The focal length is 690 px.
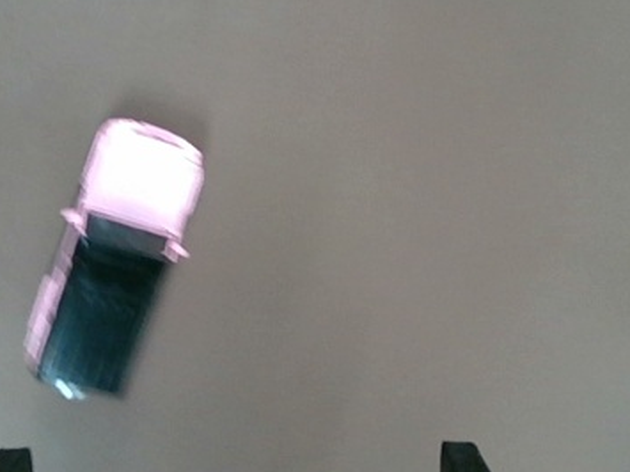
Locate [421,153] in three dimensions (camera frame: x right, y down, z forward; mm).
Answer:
(58, -45, 378)

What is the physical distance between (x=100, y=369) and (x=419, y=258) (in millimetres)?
183

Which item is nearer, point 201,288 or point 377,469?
point 201,288

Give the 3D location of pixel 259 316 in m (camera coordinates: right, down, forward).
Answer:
(-0.030, 0.044, 0.377)

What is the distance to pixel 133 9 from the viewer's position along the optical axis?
1.046 ft

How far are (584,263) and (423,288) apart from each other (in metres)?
0.106

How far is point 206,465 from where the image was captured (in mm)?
392

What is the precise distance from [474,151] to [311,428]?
184mm

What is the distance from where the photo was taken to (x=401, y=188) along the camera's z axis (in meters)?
0.381

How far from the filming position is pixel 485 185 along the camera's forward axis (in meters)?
0.394

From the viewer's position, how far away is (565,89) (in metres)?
0.392

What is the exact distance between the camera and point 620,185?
0.420m

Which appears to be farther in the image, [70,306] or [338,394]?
[338,394]

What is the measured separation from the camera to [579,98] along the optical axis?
15.62 inches

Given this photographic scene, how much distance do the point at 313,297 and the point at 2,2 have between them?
8.46 inches

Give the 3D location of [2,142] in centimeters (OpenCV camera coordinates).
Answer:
(-14.9, -4.4, 31.8)

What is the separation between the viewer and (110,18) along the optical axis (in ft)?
1.039

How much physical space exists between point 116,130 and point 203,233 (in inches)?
2.75

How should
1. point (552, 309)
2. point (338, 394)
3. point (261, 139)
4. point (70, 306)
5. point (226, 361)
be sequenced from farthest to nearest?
point (552, 309) > point (338, 394) > point (226, 361) > point (261, 139) > point (70, 306)

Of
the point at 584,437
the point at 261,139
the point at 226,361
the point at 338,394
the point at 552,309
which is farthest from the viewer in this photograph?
the point at 584,437

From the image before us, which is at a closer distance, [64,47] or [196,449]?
[64,47]

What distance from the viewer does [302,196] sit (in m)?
0.366

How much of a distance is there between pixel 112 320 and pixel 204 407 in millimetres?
88
